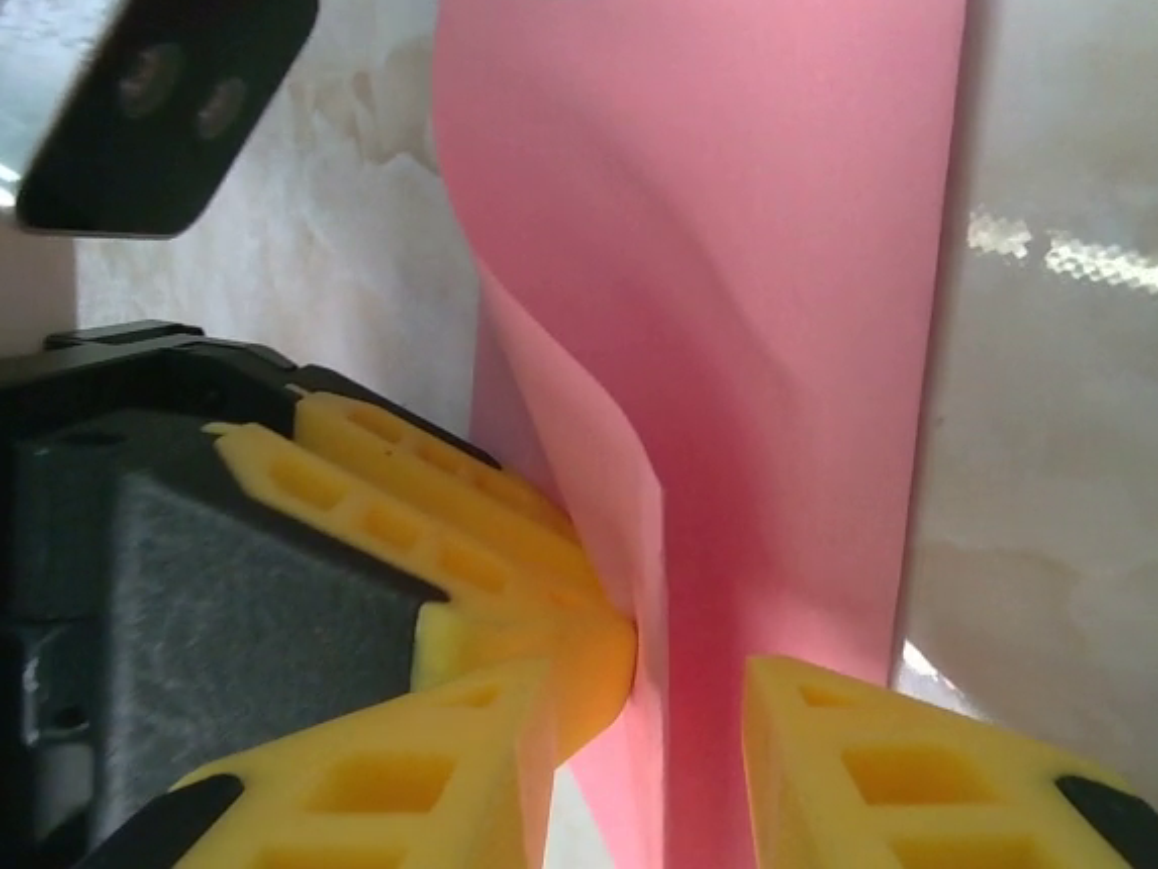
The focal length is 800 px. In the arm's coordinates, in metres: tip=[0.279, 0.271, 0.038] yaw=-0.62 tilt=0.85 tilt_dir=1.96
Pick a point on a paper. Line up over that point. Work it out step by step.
Paper: at (694, 160)
Where the gripper would land: (781, 635)
Offset right in the picture ≈ -0.012 m
Offset up in the picture ≈ 0.069 m
Picture right, in the arm's axes = (cos(yaw), sin(yaw)) = (cos(-0.62), sin(-0.62)) = (0.814, -0.581)
Picture up, in the arm's axes = (-sin(yaw), cos(yaw)) = (0.581, 0.814)
Move = offset right · picture right + offset up · picture up = -0.012 · (0.814, -0.581) + 0.069 · (0.581, 0.814) = (0.030, 0.063) m
Target = tip + move = (0.279, 0.271) + (0.030, 0.063) = (0.309, 0.334) m
Length of the move = √(0.030² + 0.063²) = 0.070 m
Lined up to begin with (within 0.02 m)? 0.070 ≥ 0.02, so no
